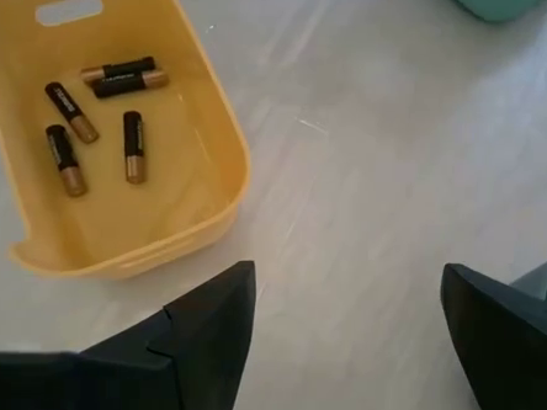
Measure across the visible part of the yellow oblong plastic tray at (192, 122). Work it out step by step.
Actual span ≈ 10.7 cm
Edge pixels: (5, 162), (208, 64)
Apparent span = √((208 - 5)² + (162 - 64)²) = 225 px
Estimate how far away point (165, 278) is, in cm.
21.5
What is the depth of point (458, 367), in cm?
21.6
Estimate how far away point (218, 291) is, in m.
0.084
